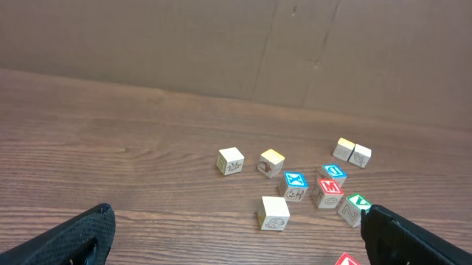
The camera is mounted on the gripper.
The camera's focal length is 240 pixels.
> whats the distance gripper tips -> the bird block seen at x=293, y=185
Round it. Say it as you would aloud.
twenty-six centimetres
> Would the gripper have to move left or right to meet the pale wooden block seen at x=273, y=213?
right
> Compute the depth of the pale wooden block seen at x=273, y=213 in camera coordinates. Round it. Say it as you would aloud.
twenty-nine centimetres
